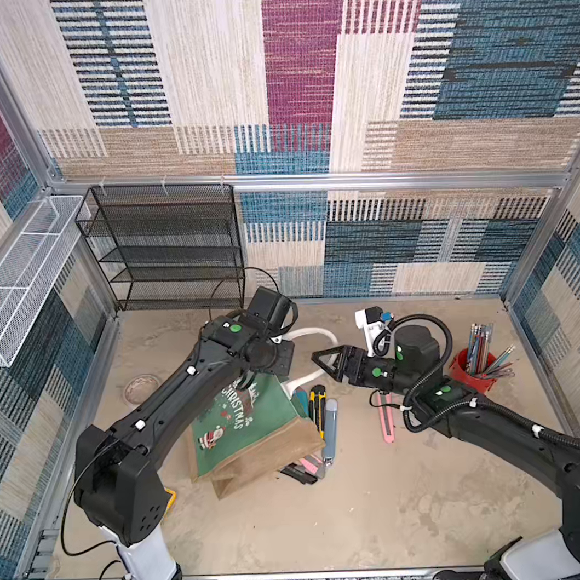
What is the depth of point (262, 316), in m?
0.645
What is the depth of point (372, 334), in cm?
75.8
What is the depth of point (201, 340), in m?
0.581
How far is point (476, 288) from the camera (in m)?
1.258
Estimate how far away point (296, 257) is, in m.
1.162
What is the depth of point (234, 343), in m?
0.576
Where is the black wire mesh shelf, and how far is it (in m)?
(149, 246), 1.125 m
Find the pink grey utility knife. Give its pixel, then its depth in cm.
(319, 469), 89.9 cm
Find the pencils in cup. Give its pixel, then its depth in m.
(479, 336), 0.948 m
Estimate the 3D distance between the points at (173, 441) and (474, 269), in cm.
102.3
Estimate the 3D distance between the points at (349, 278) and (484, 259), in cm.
38.3
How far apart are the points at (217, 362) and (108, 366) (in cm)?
69.1
